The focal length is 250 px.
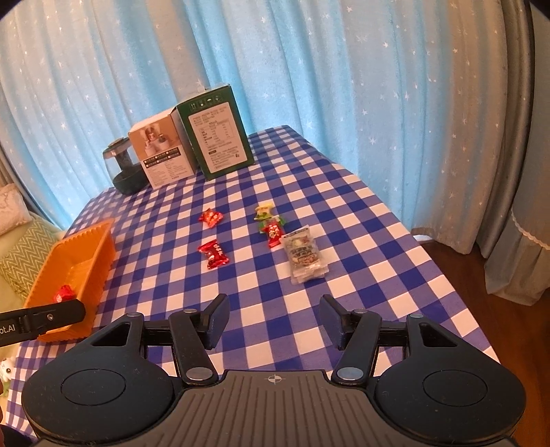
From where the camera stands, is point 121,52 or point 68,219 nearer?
point 121,52

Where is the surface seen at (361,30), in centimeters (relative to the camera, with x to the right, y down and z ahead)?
(27.1, -65.1, 57.3)

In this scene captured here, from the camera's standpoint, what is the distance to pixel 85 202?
1.125m

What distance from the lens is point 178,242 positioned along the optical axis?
17.69 inches

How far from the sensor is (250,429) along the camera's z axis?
1.58 inches

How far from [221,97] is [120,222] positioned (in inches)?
15.44

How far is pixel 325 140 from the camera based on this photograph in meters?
0.897

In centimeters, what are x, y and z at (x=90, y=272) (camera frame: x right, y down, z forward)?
(-30.7, 5.6, 34.6)

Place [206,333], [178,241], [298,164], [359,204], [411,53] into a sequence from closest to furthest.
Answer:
[206,333] < [359,204] < [178,241] < [298,164] < [411,53]

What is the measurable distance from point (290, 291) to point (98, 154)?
1.119 m

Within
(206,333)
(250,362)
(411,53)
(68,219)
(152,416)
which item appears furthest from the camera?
(68,219)

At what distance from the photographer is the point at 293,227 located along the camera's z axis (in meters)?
0.405

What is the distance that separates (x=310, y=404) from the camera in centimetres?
4.7

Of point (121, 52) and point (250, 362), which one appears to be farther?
point (121, 52)

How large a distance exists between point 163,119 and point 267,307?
534 millimetres

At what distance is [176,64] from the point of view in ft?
2.053

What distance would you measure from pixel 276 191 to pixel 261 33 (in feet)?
1.778

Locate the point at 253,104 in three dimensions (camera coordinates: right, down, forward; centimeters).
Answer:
(-6.8, -44.4, 77.1)

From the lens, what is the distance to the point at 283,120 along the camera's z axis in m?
0.816

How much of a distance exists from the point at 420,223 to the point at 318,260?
107.7 cm

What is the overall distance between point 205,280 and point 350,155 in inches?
29.98

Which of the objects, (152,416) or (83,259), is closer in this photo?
(152,416)

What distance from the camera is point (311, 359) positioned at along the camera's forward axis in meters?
0.243
